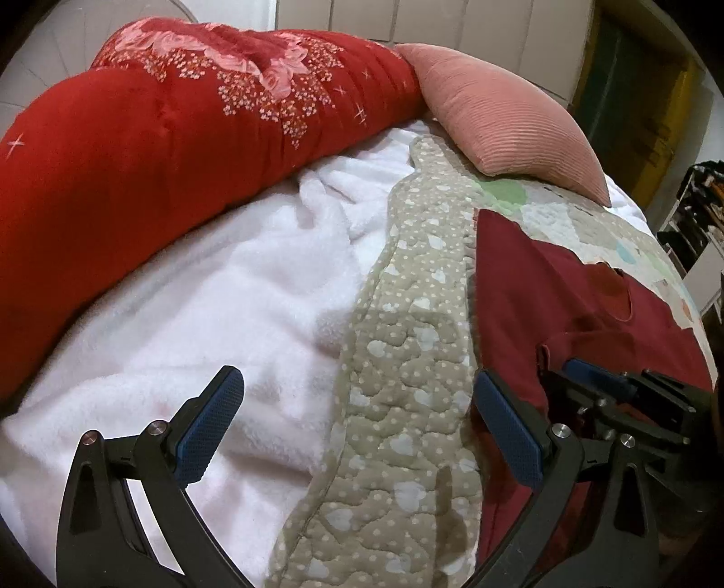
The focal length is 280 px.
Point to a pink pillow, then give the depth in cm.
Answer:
(498, 113), 28.8 cm

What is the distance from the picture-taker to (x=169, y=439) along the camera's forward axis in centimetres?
5.9

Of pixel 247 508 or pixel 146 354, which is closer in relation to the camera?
pixel 247 508

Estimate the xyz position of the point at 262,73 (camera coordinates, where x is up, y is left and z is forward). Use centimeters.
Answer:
(21.5, 9.2, 19.3)

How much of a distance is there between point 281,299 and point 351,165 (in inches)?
7.94

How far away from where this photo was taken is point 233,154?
176 mm

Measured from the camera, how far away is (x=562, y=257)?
0.756ft

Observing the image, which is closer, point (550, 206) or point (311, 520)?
point (311, 520)

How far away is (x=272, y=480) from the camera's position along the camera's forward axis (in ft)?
0.350

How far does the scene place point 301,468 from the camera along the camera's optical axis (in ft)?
0.367

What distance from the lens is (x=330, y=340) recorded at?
16.3 centimetres

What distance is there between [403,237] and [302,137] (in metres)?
0.136

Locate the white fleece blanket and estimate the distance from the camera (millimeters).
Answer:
(226, 317), 170 millimeters

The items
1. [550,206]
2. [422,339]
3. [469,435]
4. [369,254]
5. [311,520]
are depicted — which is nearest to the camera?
[311,520]

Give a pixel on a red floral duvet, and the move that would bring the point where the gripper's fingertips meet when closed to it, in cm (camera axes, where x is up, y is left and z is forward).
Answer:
(181,136), offset (13.8, 11.4, 0.2)

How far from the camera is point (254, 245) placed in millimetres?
205

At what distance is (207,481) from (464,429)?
0.140m

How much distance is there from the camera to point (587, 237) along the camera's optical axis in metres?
0.290

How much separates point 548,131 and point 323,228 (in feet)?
1.209

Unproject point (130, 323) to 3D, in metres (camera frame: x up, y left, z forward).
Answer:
(-0.020, 0.165, 0.152)
